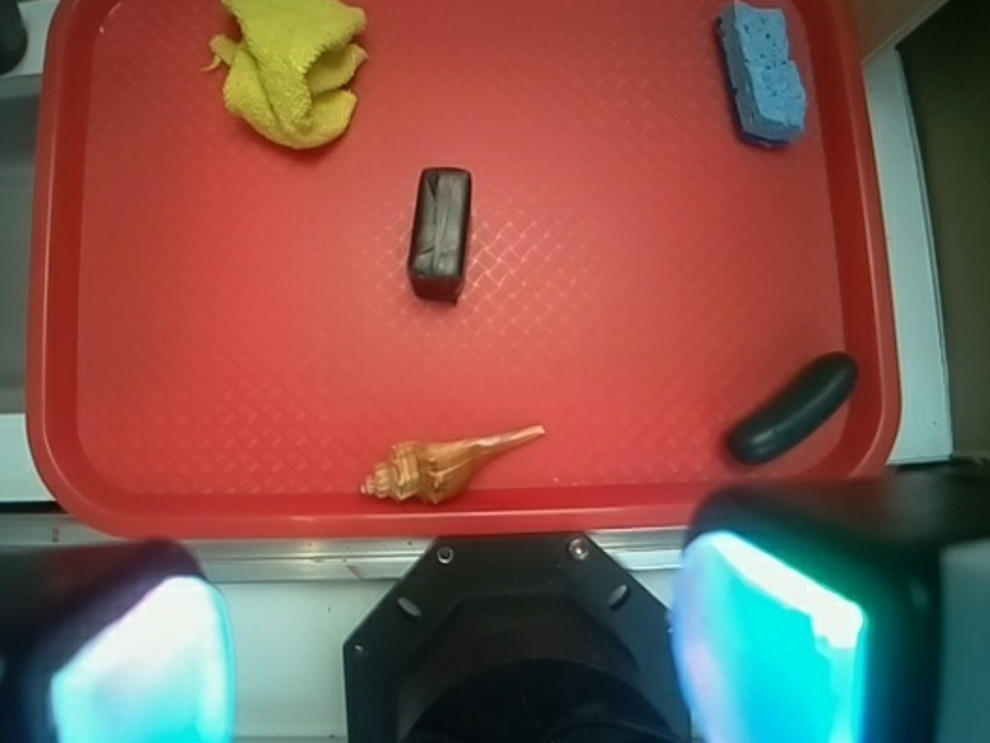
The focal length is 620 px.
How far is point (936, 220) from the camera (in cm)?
29.9
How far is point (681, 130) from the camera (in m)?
0.299
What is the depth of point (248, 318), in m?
0.288
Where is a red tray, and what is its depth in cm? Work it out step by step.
Pixel: (644, 445)
Opposite edges: (33, 237), (879, 217)
Size in the image = √((879 − 33)² + (237 − 217)²) = 846 px
Physical size ≈ 40.1 cm
Distance from the camera = focal length × physical size / size in the image = 620 × 40.1 / 846 = 29.4 cm
